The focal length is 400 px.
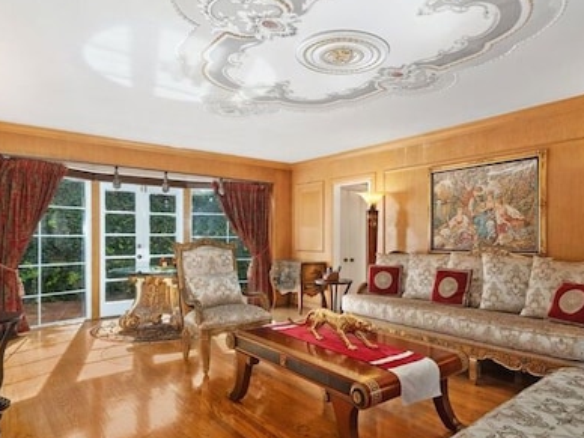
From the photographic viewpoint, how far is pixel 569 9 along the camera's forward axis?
6.98ft

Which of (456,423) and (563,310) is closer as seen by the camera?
(456,423)

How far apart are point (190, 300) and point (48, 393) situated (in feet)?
4.00

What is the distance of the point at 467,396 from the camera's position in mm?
2957

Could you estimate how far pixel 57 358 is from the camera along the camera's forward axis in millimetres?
4085

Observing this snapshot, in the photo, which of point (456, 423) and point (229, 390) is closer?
point (456, 423)

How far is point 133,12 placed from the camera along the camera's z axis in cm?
236

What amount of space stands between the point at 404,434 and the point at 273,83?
9.04 feet

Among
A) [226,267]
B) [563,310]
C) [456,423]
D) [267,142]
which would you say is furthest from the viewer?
[267,142]

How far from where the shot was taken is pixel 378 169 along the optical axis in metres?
5.57

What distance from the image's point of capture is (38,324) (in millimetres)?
5384

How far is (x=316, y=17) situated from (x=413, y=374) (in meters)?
2.05

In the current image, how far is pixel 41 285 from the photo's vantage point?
5454 millimetres

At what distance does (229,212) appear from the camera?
21.4 feet

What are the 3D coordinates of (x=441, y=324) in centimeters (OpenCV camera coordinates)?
(137, 96, 354)

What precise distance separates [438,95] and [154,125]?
122 inches

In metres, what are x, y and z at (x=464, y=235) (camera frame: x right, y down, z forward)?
(1.95, 0.19, 4.39)

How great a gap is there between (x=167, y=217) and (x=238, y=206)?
1.06 m

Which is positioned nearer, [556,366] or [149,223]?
[556,366]

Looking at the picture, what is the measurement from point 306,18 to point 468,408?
2779mm

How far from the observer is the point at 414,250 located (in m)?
5.01

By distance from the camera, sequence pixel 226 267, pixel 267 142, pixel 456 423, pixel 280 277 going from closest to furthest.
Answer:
pixel 456 423, pixel 226 267, pixel 267 142, pixel 280 277

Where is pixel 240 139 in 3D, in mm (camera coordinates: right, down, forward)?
(-640, -1021, 5332)
